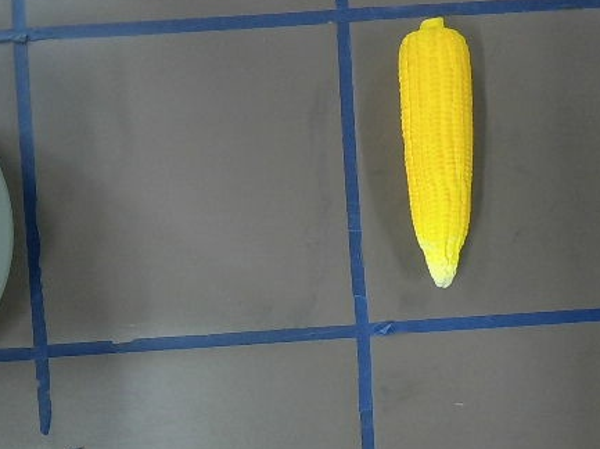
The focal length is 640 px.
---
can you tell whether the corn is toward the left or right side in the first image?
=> right
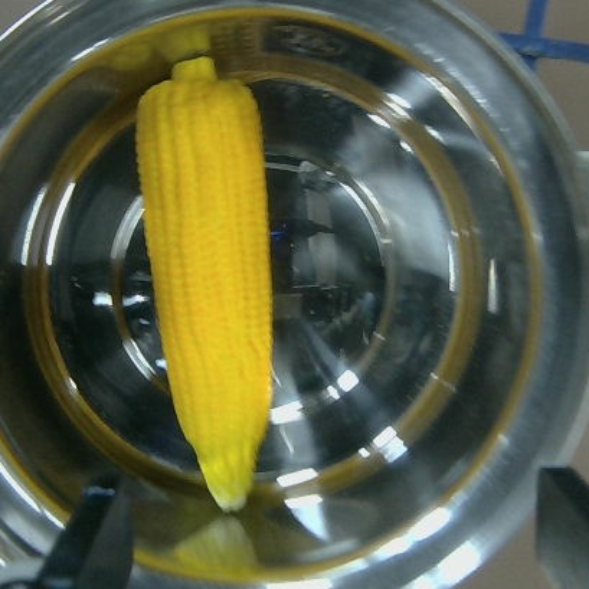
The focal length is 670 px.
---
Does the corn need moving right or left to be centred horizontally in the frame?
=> right
